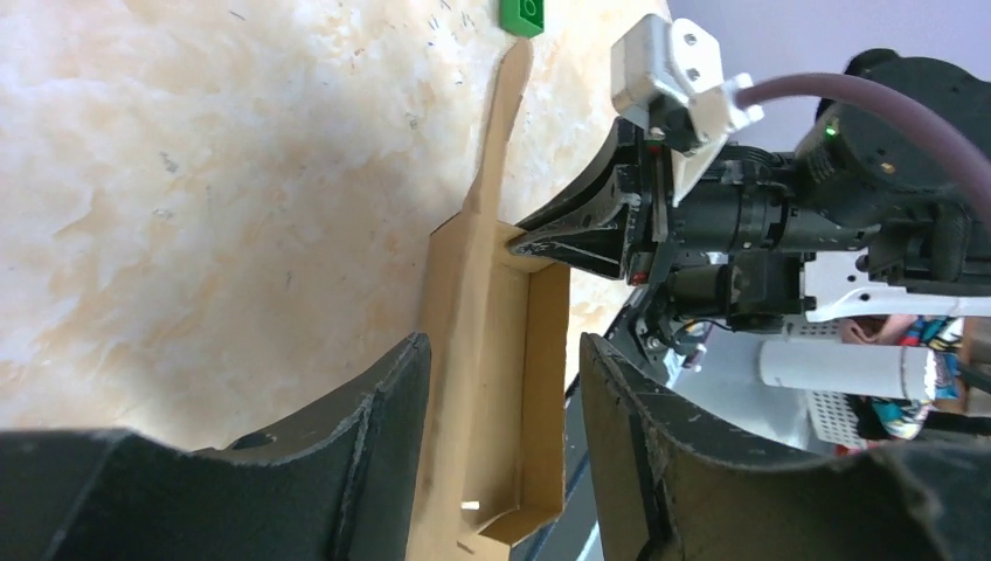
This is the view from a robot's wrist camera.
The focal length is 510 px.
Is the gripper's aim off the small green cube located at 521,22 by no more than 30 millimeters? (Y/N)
N
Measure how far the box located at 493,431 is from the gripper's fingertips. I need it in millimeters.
223 millimeters
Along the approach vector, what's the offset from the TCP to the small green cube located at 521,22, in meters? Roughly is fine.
0.34 meters
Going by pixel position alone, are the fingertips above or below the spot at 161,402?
above
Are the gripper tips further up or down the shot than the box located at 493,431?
up
